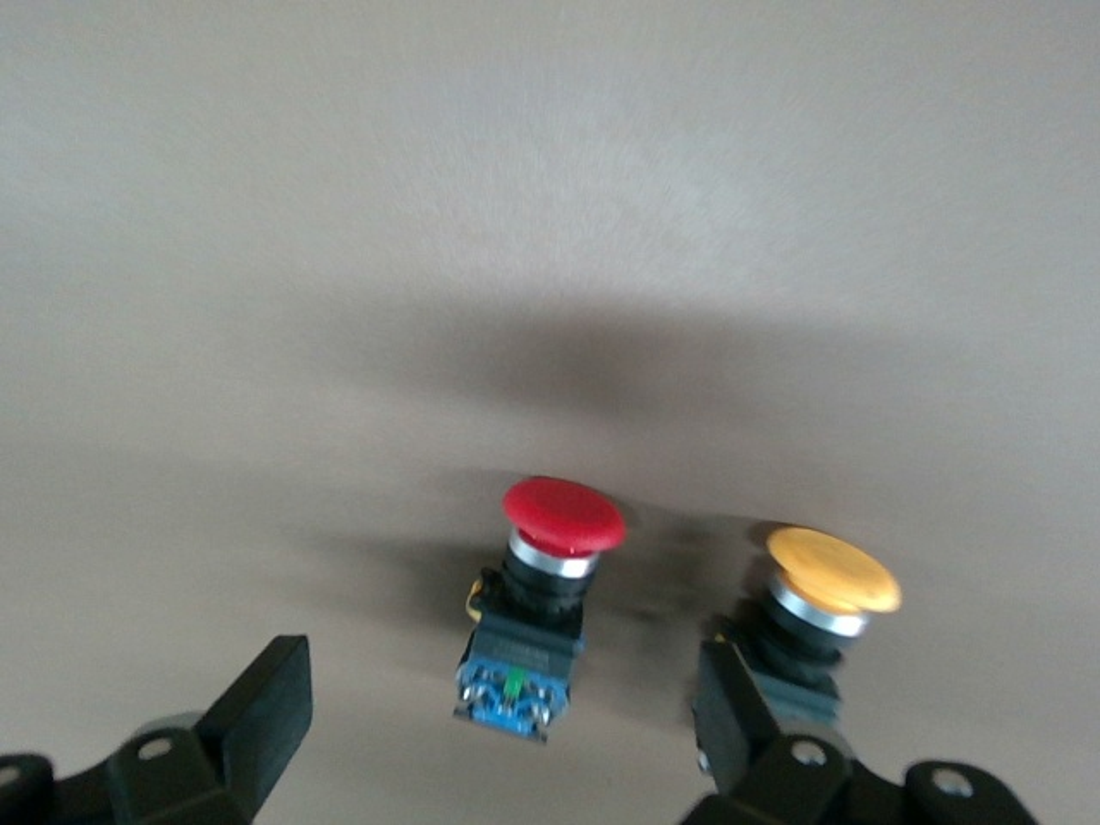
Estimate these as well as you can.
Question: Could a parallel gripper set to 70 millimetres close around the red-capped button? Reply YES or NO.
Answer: YES

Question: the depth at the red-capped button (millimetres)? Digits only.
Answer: 205

